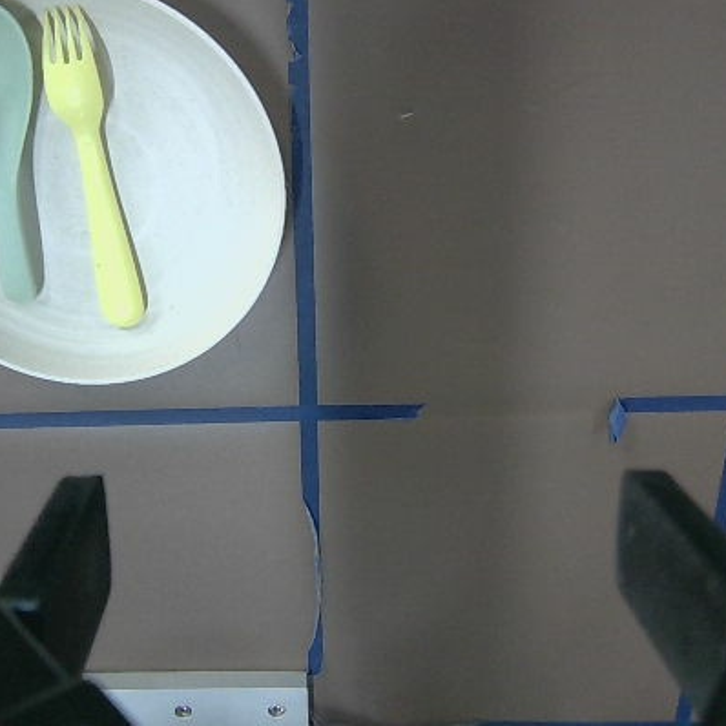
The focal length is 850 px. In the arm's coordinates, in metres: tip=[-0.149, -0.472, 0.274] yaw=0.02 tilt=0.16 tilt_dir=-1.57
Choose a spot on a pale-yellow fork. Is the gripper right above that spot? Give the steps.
Pale-yellow fork: pixel (95, 214)
Where the gripper would land: (335, 158)
Error right in the image ≈ -0.117 m
Error up in the image ≈ -0.022 m
Image right, in the arm's axes = (cos(yaw), sin(yaw)) = (cos(0.02), sin(0.02)) = (1.000, 0.020)
Image up, in the arm's axes = (-sin(yaw), cos(yaw)) = (-0.020, 1.000)
Move = error right × image right + error up × image up = -0.117 × (1.000, 0.020) + (-0.022) × (-0.020, 1.000) = (-0.117, -0.024) m
New position = tip + move = (-0.149, -0.472) + (-0.117, -0.024) = (-0.266, -0.496) m
Distance to move = √((-0.117)² + (-0.024)²) = 0.119 m
Lined up (within 0.02 m)? 0.119 ≥ 0.02, so no
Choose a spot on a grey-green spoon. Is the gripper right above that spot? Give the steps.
Grey-green spoon: pixel (6, 152)
Where the gripper would land: (335, 158)
Error right in the image ≈ -0.155 m
Error up in the image ≈ 0.011 m
Image right, in the arm's axes = (cos(yaw), sin(yaw)) = (cos(0.02), sin(0.02)) = (1.000, 0.020)
Image up, in the arm's axes = (-sin(yaw), cos(yaw)) = (-0.020, 1.000)
Move = error right × image right + error up × image up = -0.155 × (1.000, 0.020) + 0.011 × (-0.020, 1.000) = (-0.155, 0.008) m
New position = tip + move = (-0.149, -0.472) + (-0.155, 0.008) = (-0.304, -0.464) m
Distance to move = √((-0.155)² + 0.008²) = 0.155 m
Lined up (within 0.02 m)? 0.155 ≥ 0.02, so no
